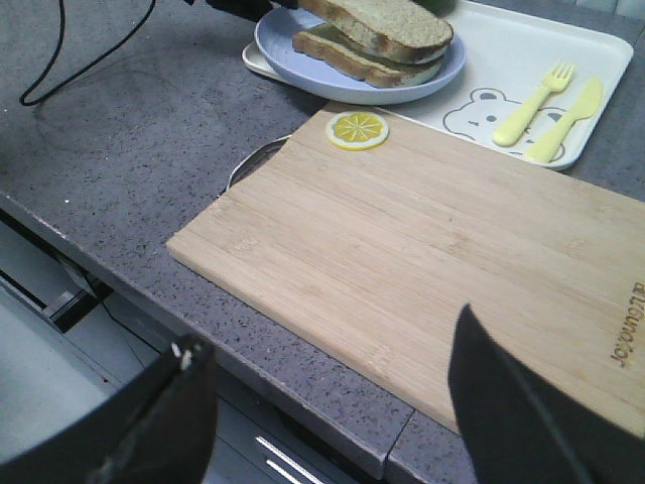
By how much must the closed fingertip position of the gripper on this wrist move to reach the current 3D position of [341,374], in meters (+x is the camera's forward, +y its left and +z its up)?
(0.203, -0.011, -0.061)

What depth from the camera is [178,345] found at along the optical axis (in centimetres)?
10.6

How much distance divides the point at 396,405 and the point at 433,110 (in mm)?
312

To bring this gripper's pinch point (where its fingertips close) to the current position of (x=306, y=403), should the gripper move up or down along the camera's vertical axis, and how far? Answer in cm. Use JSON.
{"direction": "down", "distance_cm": 7.5}

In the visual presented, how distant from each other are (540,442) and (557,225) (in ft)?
1.122

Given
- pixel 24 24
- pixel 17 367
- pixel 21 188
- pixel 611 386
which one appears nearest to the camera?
pixel 611 386

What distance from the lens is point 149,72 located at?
0.580 metres

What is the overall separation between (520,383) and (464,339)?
0.068 feet

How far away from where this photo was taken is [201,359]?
104 millimetres

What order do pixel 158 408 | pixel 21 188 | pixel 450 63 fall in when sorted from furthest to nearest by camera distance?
pixel 450 63 > pixel 21 188 > pixel 158 408

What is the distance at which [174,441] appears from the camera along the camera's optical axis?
9.1cm

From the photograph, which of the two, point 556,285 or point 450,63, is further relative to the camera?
point 450,63

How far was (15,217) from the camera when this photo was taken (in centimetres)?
45.7

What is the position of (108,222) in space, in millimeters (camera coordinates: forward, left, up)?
(419, 177, 7)

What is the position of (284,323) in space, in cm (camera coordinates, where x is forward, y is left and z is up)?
(33.9, 2.4, -6.3)

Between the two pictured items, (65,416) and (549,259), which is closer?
(549,259)

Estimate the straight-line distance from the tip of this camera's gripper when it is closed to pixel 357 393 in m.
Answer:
0.207

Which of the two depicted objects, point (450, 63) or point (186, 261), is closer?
point (186, 261)

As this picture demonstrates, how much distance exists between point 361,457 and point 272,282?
0.126m

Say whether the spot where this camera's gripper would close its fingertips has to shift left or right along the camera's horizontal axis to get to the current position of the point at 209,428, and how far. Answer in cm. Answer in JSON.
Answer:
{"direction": "left", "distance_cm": 2.7}

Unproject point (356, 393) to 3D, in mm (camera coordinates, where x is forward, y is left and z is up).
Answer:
(311, -23, -102)

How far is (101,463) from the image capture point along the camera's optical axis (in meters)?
0.066

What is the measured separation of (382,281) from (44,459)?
292mm

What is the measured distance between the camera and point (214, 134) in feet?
1.625

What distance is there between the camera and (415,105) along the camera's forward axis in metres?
0.514

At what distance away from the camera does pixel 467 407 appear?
4.06 inches

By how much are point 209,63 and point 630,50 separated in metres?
0.474
